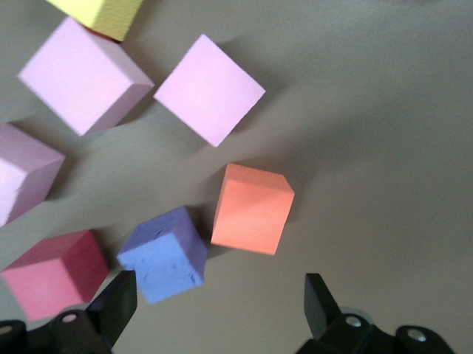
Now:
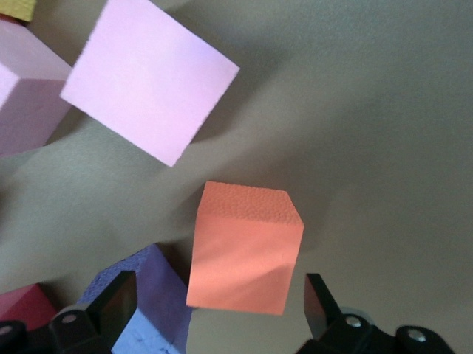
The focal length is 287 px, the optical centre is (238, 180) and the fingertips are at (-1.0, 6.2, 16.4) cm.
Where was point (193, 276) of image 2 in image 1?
[219, 222]
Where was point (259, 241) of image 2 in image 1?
[264, 202]
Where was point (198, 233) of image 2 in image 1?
[226, 193]
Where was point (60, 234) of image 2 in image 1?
[114, 192]
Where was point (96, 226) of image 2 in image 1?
[142, 188]
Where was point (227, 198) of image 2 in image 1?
[244, 174]
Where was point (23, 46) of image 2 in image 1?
[122, 59]
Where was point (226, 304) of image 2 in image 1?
[238, 244]
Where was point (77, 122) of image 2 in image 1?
[143, 112]
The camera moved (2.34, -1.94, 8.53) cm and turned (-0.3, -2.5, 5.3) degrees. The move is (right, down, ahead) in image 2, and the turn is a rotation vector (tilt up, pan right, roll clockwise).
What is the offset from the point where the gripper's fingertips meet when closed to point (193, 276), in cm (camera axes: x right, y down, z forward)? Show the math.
Same point in image 1: (219, 222)
Lens distortion: small
Without the rotation = (219, 222) rotated by (0.3, 2.5, -5.3) degrees = (235, 221)
Shift in y = 221 - 276 = -55 px
Pixels from centre = 221 - 180 = 41 px
Depth = (focal length · move down - pixels from centre · move ahead) / shift = (287 · (-1.94) - 41 · 8.53) / (-55) = (-556.78 - 349.73) / (-55) = -906.51 / (-55) = 16.5 cm
Right of the camera = (x - centre x) · depth / focal length = (193 - 238) · 16.5 / 287 = -2.6 cm
Down from the camera = (y - centre y) · depth / focal length = (276 - 180) · 16.5 / 287 = 5.5 cm
From the fingertips = (right, down, depth) - fingertips = (-2.6, 5.5, 16.5) - (-1.0, 6.2, 16.4) = (-1.6, -0.7, 0.1) cm
If I closed now, would that point be between the fingertips? yes
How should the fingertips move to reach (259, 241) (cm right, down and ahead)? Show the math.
Same point in image 1: (264, 202)
Lens distortion: small
Without the rotation = (264, 202) rotated by (0.3, 2.5, -5.3) degrees = (279, 198)
Shift in y = 198 - 241 = -43 px
Pixels from centre = 198 - 180 = 18 px
Depth = (focal length · move down - pixels from centre · move ahead) / shift = (287 · (-1.94) - 18 · 8.53) / (-43) = (-556.78 - 153.54) / (-43) = -710.32 / (-43) = 16.5 cm
Right of the camera = (x - centre x) · depth / focal length = (259 - 238) · 16.5 / 287 = 1.2 cm
Down from the camera = (y - centre y) · depth / focal length = (241 - 180) · 16.5 / 287 = 3.5 cm
From the fingertips = (right, down, depth) - fingertips = (1.2, 3.5, 16.5) - (-1.0, 6.2, 16.4) = (2.2, -2.7, 0.1) cm
If I closed now, would that point be between the fingertips? no
